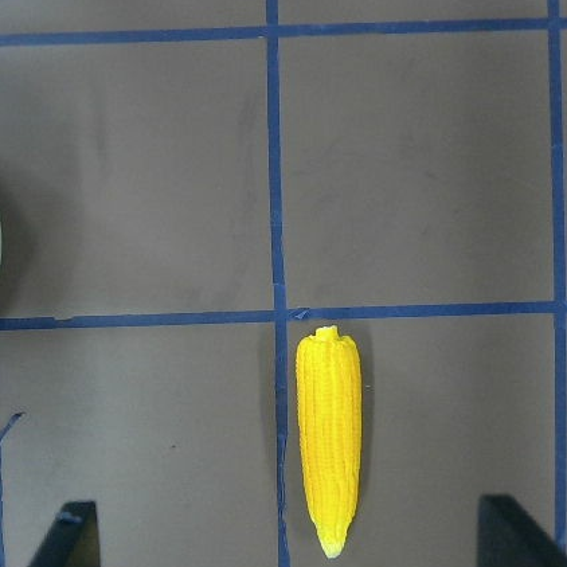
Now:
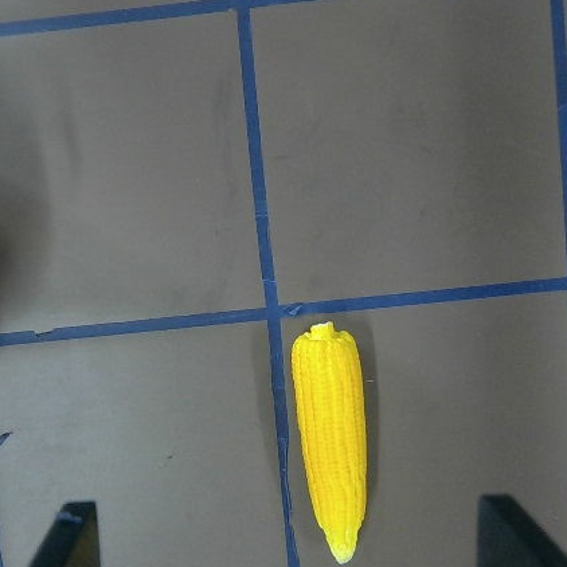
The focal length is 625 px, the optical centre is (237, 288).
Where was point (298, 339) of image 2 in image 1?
[304, 340]
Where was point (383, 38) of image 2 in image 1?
[397, 72]
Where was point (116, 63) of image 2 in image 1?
[152, 77]
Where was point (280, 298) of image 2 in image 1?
[288, 303]
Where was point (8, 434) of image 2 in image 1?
[20, 415]
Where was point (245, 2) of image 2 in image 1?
[274, 31]
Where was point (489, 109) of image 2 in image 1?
[489, 143]
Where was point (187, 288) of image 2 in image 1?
[202, 287]
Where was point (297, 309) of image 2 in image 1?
[303, 314]
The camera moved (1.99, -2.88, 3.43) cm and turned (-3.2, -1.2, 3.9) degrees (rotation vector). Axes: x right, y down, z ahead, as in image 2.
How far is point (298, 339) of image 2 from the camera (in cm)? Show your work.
In image 1: (304, 340)
Lens distortion: small
With the camera's turn undone = (304, 340) rotated by (3.2, 1.2, -3.9) degrees = (319, 300)
Parallax in y = 300 − 339 = -39 px
Pixels from centre = 300 − 288 = 12 px
Depth = (focal length × move down − pixels from centre × move ahead) / parallax = (625 × (-2.88) − 12 × 3.43) / (-39) = (-1800 − 41.16) / (-39) = -1841.16 / (-39) = 47.2 cm
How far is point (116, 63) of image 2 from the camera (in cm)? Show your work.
In image 1: (152, 77)
Lens distortion: small
With the camera's turn undone = (152, 77) rotated by (3.2, 1.2, -3.9) degrees = (148, 44)
Parallax in x = 148 − 116 = 32 px
Pixels from centre = 148 − 237 = -89 px
Depth = (focal length × move right − pixels from centre × move ahead) / parallax = (625 × 1.99 − (-89) × 3.43) / 32 = (1243.75 − (-305.27)) / 32 = 1549.02 / 32 = 48.4 cm
